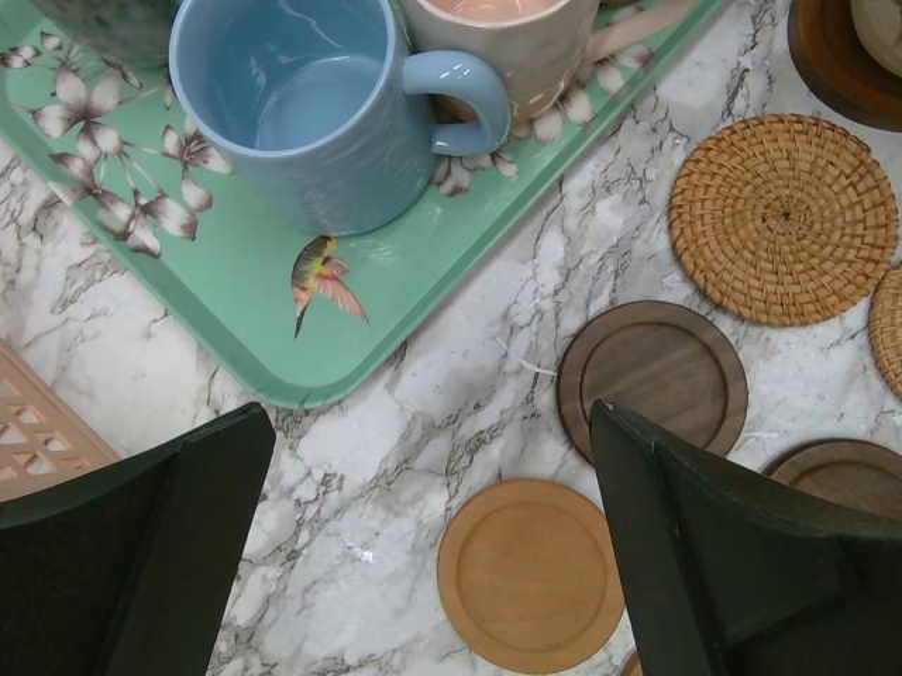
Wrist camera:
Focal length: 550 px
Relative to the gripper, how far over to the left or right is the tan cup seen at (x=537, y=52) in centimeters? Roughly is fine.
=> right 4 cm
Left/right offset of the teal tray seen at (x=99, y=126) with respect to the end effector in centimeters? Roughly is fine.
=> left 19 cm
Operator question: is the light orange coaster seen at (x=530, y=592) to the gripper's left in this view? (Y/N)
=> N
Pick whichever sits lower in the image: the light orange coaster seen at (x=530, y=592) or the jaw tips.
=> the light orange coaster seen at (x=530, y=592)
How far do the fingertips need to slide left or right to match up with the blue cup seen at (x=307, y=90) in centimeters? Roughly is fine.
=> left 7 cm
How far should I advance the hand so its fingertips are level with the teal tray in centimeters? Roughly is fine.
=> 22 cm
